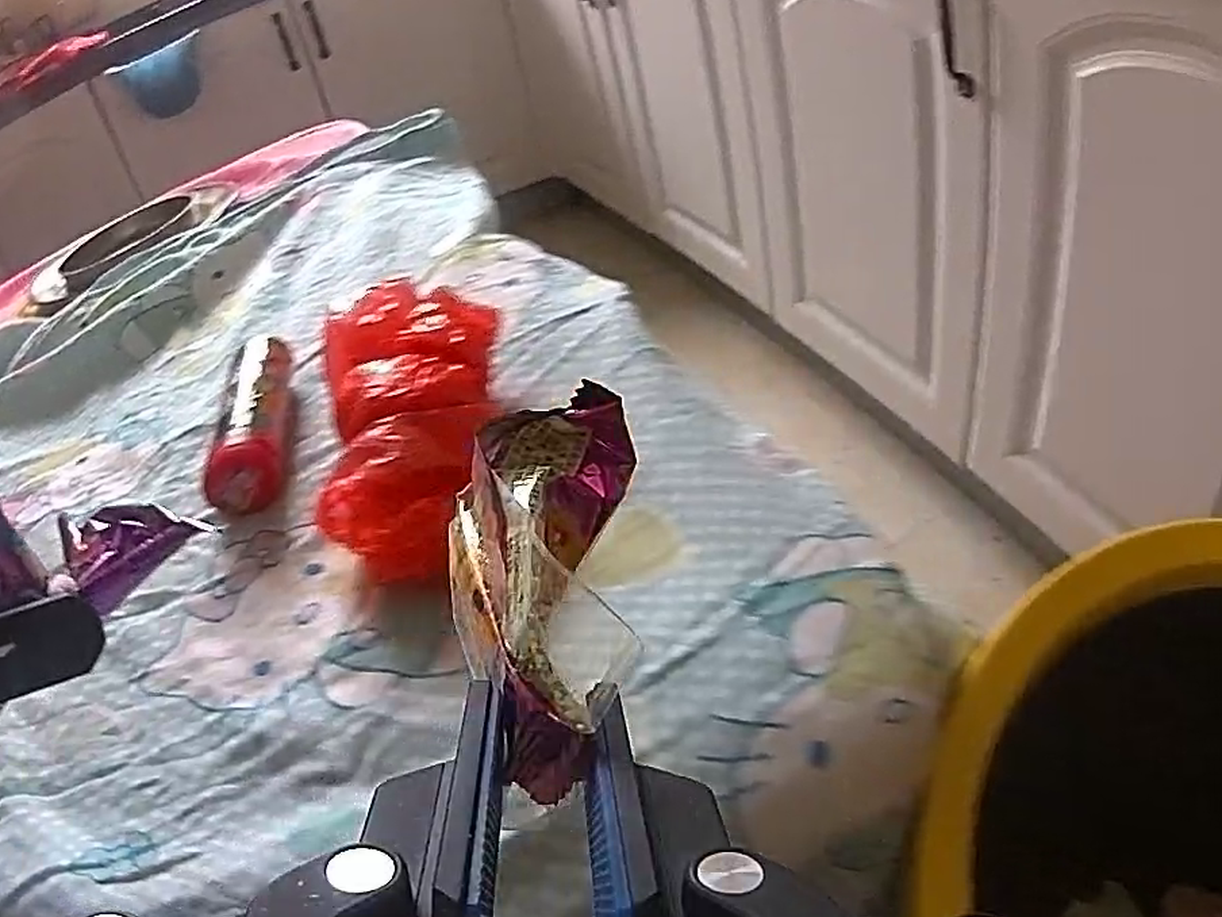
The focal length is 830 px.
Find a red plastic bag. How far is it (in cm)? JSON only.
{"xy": [395, 488], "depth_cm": 25.4}
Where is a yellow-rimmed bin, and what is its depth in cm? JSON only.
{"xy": [1130, 690], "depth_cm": 27.7}
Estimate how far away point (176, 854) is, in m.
0.204
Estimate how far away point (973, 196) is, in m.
0.654
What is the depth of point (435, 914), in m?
0.075
